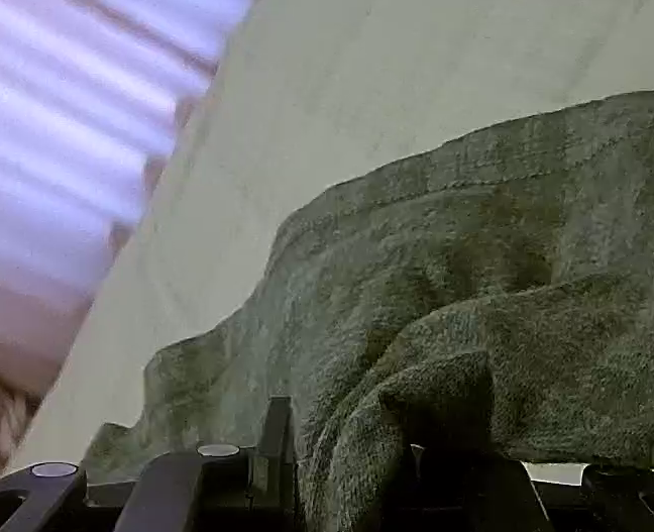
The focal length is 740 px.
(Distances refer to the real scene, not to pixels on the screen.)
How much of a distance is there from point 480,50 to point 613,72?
0.17 meters

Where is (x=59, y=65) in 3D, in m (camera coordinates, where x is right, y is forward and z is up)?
(-0.662, 1.735, 0.491)

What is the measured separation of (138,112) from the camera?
186.0 cm

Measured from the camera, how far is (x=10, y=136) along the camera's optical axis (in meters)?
1.77

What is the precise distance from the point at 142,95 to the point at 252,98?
0.84 meters

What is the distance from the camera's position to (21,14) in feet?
5.41

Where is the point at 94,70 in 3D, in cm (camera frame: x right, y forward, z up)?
(-57.9, 177.4, 48.3)

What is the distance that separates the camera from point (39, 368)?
2031 mm

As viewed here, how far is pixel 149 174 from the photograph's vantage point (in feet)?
6.37

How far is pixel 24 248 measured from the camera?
1.90 metres

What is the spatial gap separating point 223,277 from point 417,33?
0.39m

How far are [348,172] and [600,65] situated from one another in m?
0.32

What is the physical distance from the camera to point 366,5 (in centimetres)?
89.1

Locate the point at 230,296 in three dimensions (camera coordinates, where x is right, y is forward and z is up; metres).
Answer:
(-0.115, 0.899, -0.036)

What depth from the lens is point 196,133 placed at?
129.4 centimetres

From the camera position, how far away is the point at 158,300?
3.706 feet
